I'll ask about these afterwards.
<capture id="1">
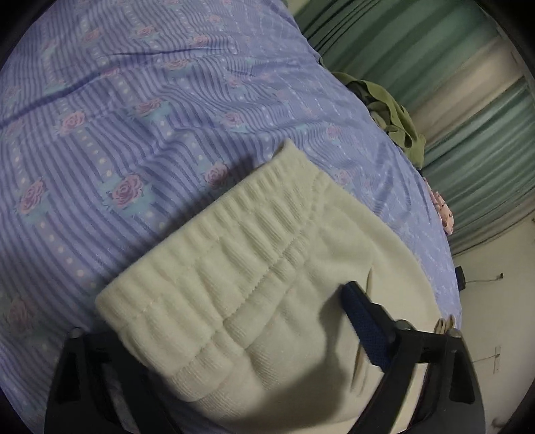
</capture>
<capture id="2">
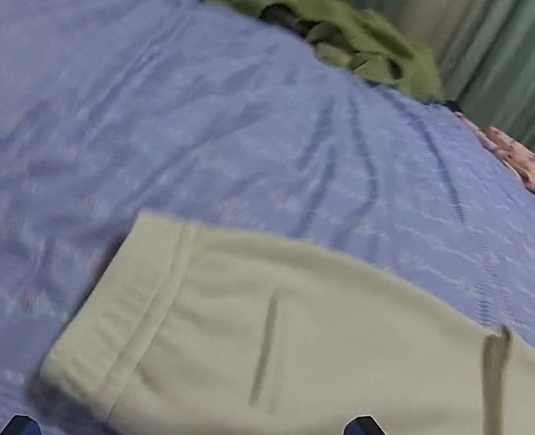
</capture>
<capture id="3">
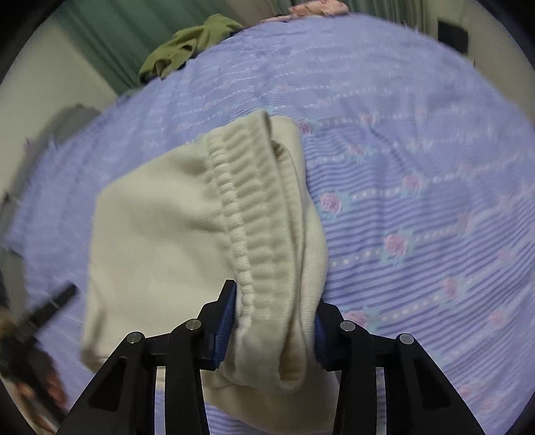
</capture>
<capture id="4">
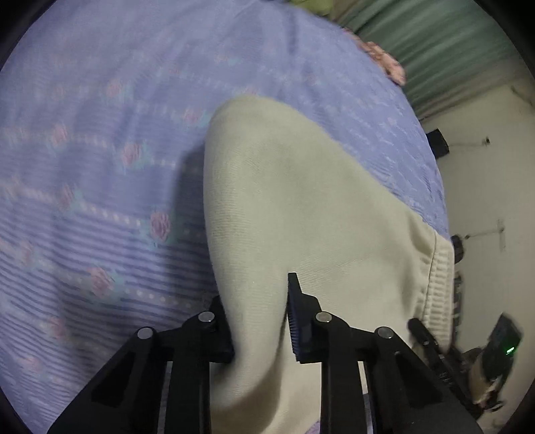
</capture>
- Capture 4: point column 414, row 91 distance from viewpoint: 1381 mm
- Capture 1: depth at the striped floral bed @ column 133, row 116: 105 mm
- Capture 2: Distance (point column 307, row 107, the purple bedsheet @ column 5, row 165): 442 mm
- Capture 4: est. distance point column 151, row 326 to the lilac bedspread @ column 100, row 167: 122 mm
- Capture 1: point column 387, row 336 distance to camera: 62 mm
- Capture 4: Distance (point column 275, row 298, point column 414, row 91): 2503 mm
